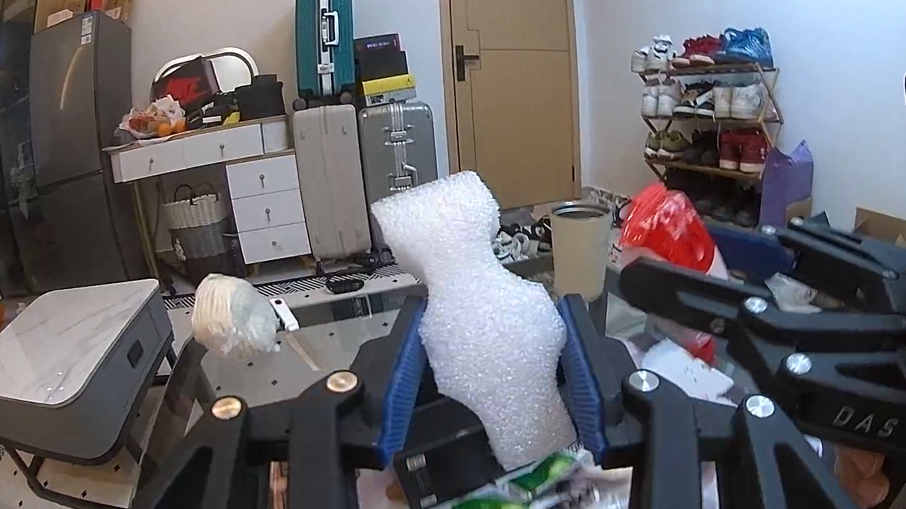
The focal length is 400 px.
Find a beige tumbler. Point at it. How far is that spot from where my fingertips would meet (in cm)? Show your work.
Where the fingertips would meet: pixel (492, 305), depth ≈ 13.1 cm
Beige tumbler: pixel (581, 225), depth ≈ 49.4 cm
Ahead = object depth − fingertip depth = 49.4 − 13.1 = 36.3 cm
Right of the fingertips ≈ 11.1 cm
Down from the fingertips ≈ -0.4 cm
Total distance = √(ahead² + right² + down²) = √(36.3² + 11.1² + (-0.4)²) = 38.0 cm
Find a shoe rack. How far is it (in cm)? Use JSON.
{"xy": [772, 117], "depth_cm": 128.1}
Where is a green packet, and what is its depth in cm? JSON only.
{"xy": [559, 466], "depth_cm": 21.4}
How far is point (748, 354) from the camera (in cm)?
9.1
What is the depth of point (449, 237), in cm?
11.3
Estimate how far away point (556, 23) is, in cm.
241.0
